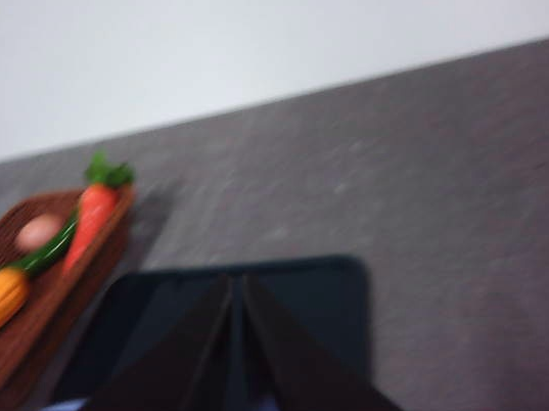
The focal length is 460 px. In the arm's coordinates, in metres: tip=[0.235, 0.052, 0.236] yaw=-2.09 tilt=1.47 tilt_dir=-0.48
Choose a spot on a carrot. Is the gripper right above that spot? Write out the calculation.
Carrot: at (97, 202)
Going straight down, the gripper lands: below the image
Gap right in the image ≈ -0.204 m
Gap up in the image ≈ 0.339 m
Image right, in the arm's axes = (cos(yaw), sin(yaw)) = (cos(-2.09), sin(-2.09)) = (-0.496, -0.868)
Image up, in the arm's axes = (-sin(yaw), cos(yaw)) = (0.868, -0.496)
Move = gap right × image right + gap up × image up = -0.204 × (-0.496, -0.868) + 0.339 × (0.868, -0.496) = (0.395, 0.009) m
Target = tip + move = (0.235, 0.052) + (0.395, 0.009) = (0.630, 0.061) m
Length of the move = √(0.395² + 0.009²) = 0.395 m
Lined up (within 0.02 m)? 0.395 ≥ 0.02, so no
